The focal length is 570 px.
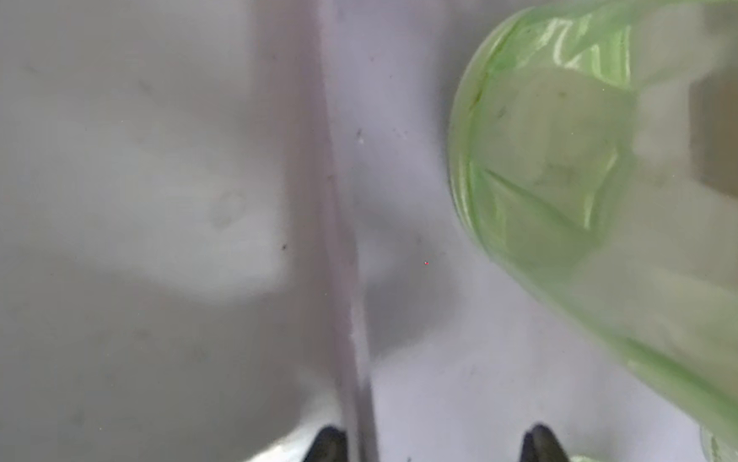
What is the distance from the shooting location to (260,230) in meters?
0.096

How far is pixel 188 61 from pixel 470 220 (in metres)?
0.057

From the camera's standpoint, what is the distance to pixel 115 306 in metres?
0.089

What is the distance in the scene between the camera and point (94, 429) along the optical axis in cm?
9.3

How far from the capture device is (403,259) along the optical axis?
0.110m

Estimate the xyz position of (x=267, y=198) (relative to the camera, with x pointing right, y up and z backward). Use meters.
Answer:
(-0.016, 0.006, -0.095)

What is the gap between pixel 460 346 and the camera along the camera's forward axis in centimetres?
12.3

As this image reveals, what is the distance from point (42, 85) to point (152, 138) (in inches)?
0.57

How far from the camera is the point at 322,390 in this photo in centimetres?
11.1

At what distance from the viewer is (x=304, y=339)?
0.349ft

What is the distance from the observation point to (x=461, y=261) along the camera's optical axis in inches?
4.62

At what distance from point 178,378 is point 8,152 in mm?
40

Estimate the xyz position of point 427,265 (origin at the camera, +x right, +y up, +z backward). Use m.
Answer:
(0.012, -0.006, -0.113)

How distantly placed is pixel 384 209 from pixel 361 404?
3.4 centimetres

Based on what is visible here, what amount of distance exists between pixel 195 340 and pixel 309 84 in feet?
0.136

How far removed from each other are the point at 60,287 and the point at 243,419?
0.120ft

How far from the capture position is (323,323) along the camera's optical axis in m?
0.107

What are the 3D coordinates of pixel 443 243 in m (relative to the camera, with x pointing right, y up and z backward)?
(0.015, -0.002, -0.113)
